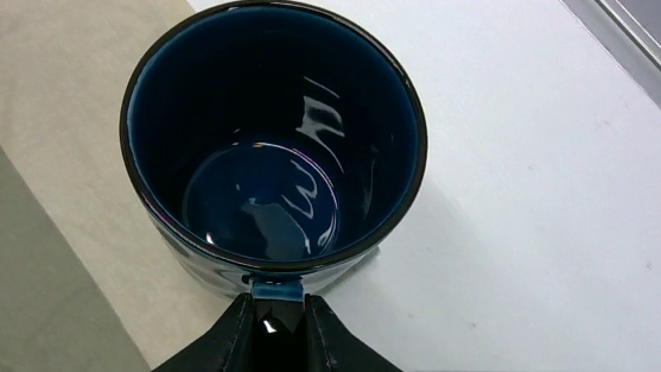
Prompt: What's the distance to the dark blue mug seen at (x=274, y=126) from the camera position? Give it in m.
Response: ~0.189m

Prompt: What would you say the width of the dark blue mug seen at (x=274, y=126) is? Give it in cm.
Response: ~8.7cm

